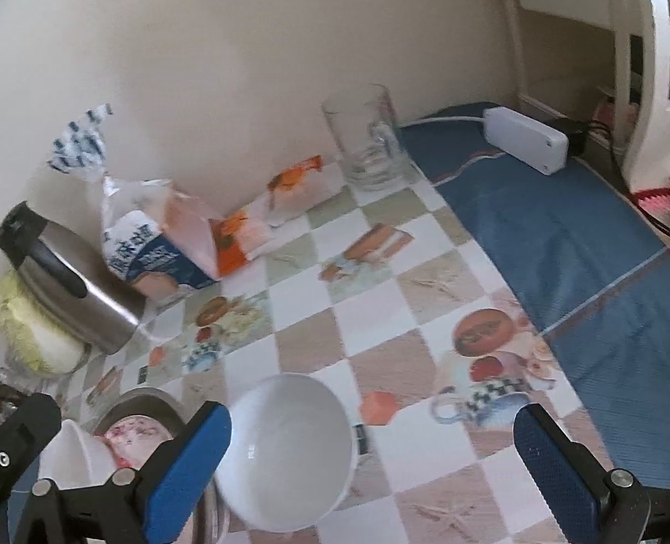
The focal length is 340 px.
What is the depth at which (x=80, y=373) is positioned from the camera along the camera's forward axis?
468mm

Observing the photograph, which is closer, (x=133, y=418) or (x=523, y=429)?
(x=523, y=429)

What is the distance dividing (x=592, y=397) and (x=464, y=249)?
0.178 metres

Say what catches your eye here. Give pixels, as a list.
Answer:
- glass mug (366, 141)

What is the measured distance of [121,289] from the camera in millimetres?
451

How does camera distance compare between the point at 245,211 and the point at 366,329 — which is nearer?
the point at 366,329

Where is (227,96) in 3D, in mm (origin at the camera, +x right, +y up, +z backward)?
(-155, 247, -418)

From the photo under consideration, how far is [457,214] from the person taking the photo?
1.107 ft

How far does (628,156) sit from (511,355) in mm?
258

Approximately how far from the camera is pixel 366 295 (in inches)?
12.60

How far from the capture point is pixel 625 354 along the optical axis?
7.28 inches

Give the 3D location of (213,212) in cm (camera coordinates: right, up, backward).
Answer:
(-17.0, 8.5, -45.1)

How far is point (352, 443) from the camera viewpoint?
18.6 centimetres

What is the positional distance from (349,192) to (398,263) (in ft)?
0.496

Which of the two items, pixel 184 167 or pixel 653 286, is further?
pixel 184 167

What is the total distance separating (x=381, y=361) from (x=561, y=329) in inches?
5.98

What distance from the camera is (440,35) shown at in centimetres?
40.2

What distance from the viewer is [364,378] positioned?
0.269 m
